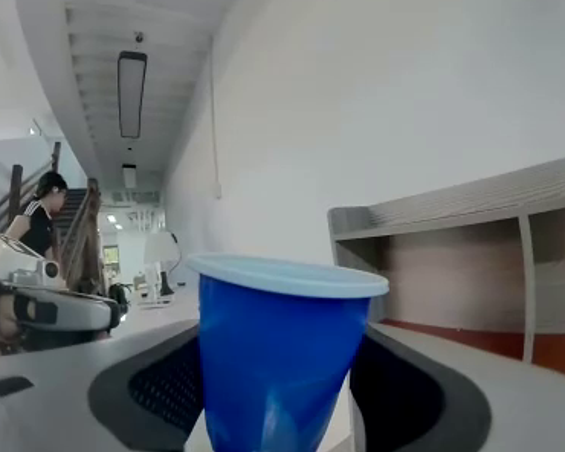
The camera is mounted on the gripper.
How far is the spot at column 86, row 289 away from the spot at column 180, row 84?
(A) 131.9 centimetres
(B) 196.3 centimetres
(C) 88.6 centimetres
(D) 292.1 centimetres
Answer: D
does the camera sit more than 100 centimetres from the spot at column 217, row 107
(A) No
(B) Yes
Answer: B
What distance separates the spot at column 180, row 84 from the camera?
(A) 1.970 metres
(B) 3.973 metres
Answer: A
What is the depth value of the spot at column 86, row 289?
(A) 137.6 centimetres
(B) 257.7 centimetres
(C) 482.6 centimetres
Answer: B
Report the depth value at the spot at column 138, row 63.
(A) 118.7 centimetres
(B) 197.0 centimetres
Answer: A
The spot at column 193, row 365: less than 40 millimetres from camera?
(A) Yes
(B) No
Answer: B
